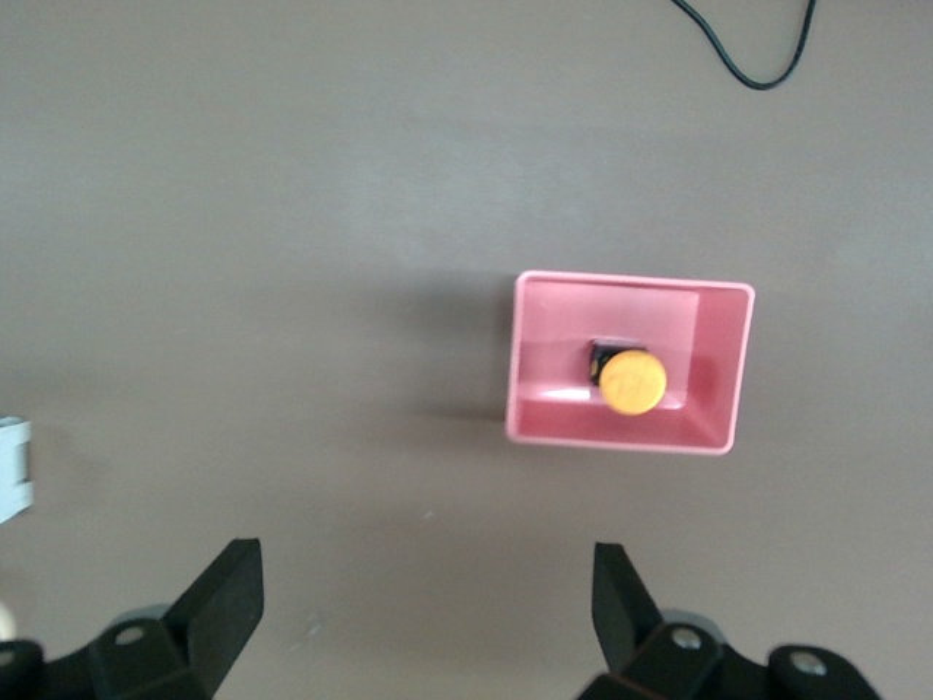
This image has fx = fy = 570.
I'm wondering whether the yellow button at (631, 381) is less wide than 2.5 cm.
Nope.
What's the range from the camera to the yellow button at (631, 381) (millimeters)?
338 mm or so.
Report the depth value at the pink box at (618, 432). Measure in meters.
0.382 m from the camera.
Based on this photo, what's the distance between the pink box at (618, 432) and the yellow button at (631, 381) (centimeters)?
Estimated: 5.7 cm.
